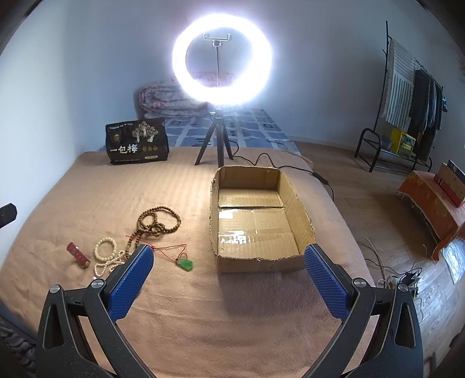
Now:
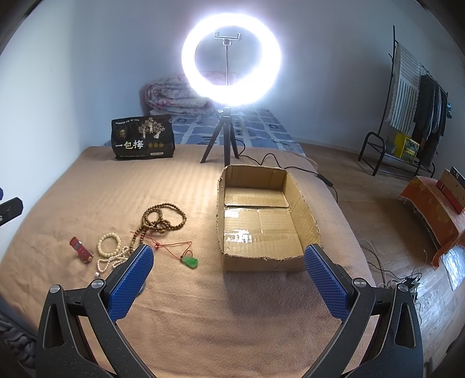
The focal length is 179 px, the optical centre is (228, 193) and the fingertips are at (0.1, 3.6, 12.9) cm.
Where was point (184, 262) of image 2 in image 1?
[179, 264]
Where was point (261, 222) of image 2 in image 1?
[255, 222]
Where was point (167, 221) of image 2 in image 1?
[162, 224]
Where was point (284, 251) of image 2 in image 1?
[279, 250]
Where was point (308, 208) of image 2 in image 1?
[302, 207]
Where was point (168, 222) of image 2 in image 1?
[163, 225]
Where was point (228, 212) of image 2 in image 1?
[223, 214]
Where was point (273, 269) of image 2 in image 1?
[268, 269]
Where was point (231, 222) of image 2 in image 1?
[225, 223]
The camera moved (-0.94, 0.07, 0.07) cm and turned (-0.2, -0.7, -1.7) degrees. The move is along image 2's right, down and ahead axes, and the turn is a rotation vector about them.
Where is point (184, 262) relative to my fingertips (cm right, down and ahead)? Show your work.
In image 1: (179, 264)
Lens distortion: small
Corrected for the turn = (179, 264) rotated by (0.2, 0.7, 1.7) degrees = (179, 262)
Parallax in x = 179 - 184 = -5 px, too small to triangulate
Estimated depth ≈ 29.2 cm
Right of the camera ≈ -7.8 cm
Down from the camera ≈ 12.2 cm
Offset = (right, down, depth) - fingertips = (-7.8, 12.2, 29.2) - (0.1, 3.6, 12.9) = (-7.9, 8.6, 16.3) cm
Between the fingers? no
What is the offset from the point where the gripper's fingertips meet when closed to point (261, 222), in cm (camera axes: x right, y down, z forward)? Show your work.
In image 1: (255, 222)
Lens distortion: small
Corrected for the turn = (255, 222) rotated by (0.2, 0.7, 1.7) degrees = (256, 222)
Parallax in x = 256 - 261 = -5 px, too small to triangulate
Estimated depth ≈ 37.7 cm
Right of the camera = (x - centre x) · depth / focal length = (261 - 228) · 37.7 / 179 = 7.0 cm
Down from the camera = (y - centre y) · depth / focal length = (222 - 193) · 37.7 / 179 = 6.1 cm
Offset = (right, down, depth) - fingertips = (7.0, 6.1, 37.7) - (0.1, 3.6, 12.9) = (6.9, 2.5, 24.8) cm
Between the fingers? no
